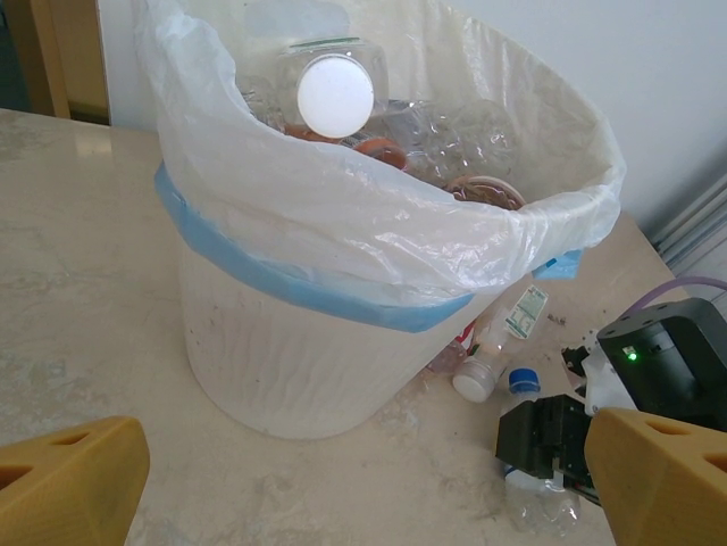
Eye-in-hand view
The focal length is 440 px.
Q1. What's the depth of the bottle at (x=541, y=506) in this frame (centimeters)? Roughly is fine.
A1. ~40 centimeters

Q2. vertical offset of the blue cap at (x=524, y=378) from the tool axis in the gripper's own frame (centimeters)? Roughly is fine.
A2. 24 centimeters down

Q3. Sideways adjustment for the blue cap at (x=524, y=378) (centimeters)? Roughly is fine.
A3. 17 centimeters right

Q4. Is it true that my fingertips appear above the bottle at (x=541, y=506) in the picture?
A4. Yes

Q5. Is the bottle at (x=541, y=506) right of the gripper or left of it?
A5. Right

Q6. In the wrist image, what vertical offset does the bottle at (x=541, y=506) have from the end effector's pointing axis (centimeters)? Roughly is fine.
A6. 30 centimeters down

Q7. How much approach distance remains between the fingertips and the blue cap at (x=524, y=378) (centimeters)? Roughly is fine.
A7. ~30 centimeters

